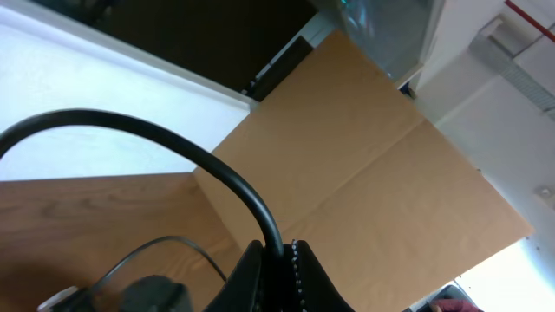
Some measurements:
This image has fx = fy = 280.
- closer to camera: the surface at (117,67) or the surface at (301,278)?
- the surface at (301,278)
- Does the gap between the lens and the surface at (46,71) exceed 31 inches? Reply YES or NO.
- NO
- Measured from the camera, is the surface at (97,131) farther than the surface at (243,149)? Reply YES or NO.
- NO
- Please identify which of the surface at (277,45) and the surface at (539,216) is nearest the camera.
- the surface at (277,45)
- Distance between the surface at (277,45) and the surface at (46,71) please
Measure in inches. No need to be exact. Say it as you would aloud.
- twenty-seven inches
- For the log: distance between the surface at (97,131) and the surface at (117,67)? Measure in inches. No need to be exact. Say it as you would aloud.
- seven inches
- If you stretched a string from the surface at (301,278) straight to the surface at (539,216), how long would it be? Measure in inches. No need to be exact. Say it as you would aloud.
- one hundred forty inches
